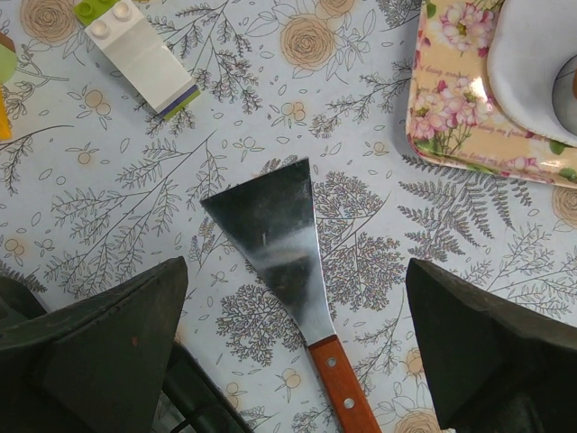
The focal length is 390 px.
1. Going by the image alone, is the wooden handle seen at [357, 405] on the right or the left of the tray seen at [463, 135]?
left
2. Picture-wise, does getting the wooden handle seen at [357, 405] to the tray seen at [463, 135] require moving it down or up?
up
